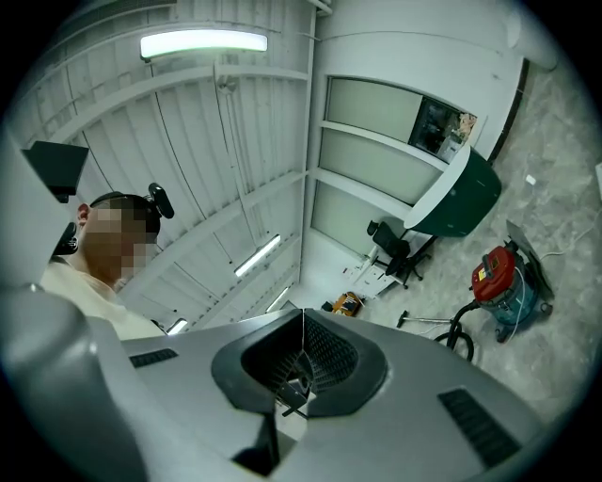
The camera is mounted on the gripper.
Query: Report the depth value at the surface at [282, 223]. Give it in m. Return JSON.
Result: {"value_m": 3.40}
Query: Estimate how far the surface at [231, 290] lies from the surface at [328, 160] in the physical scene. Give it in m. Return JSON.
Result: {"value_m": 3.53}
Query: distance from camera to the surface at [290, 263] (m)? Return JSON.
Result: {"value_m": 5.06}
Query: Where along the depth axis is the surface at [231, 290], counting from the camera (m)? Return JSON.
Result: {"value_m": 3.04}
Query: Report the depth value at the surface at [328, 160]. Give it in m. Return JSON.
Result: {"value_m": 2.54}
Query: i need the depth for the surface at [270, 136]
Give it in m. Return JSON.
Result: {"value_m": 1.86}
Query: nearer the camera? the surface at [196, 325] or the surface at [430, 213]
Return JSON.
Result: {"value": "surface at [430, 213]"}
